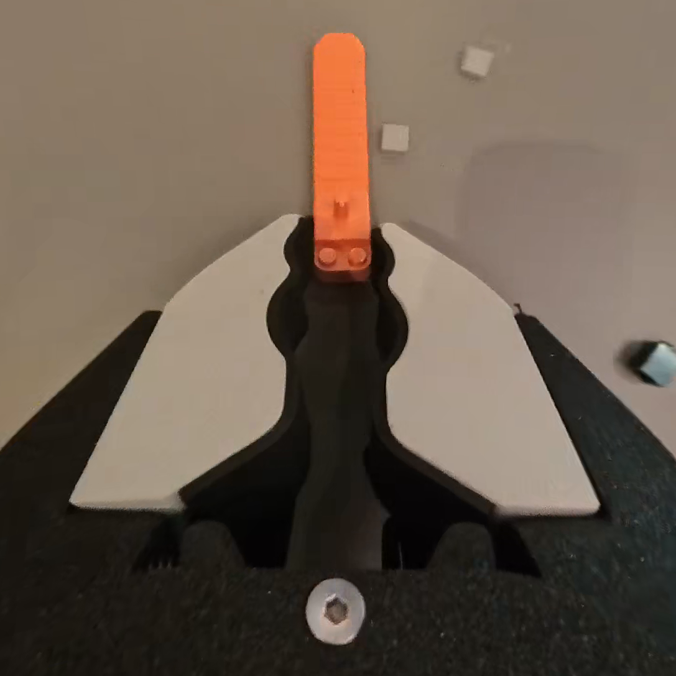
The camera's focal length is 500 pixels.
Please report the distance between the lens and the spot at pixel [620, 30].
0.142 meters
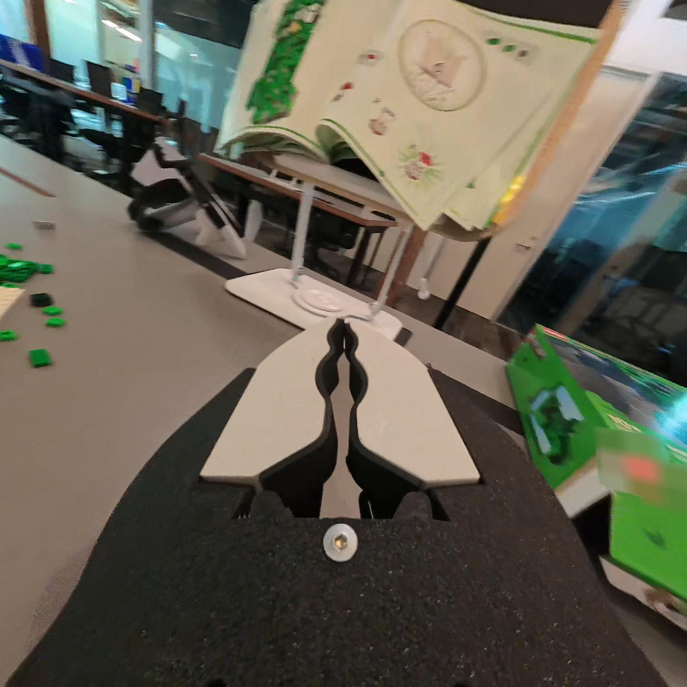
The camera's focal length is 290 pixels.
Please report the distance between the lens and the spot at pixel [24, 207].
0.381 meters
